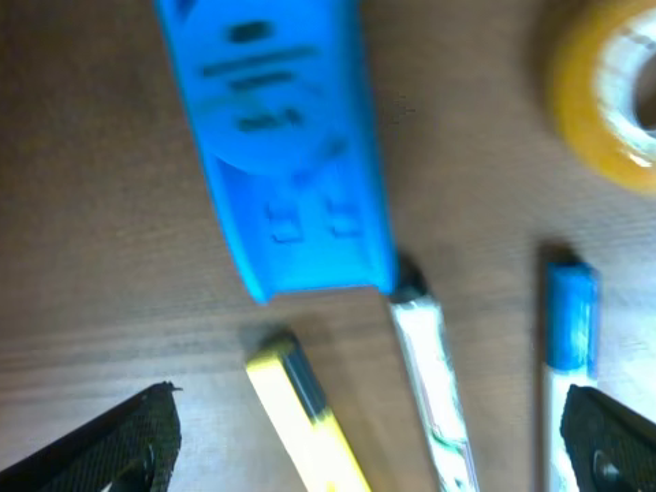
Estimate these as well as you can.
- fingertip-to-highlighter at (x=305, y=418) lateral offset: left by 0.028 metres
- fingertip-to-blue marker at (x=569, y=357) lateral offset: right by 0.066 metres
- fingertip-to-case at (x=283, y=151) lateral offset: left by 0.027 metres
- end effector approach offset of the highlighter at (x=305, y=418): 0.060 metres
- fingertips to the case at (x=283, y=151) along approach axis: 0.059 metres
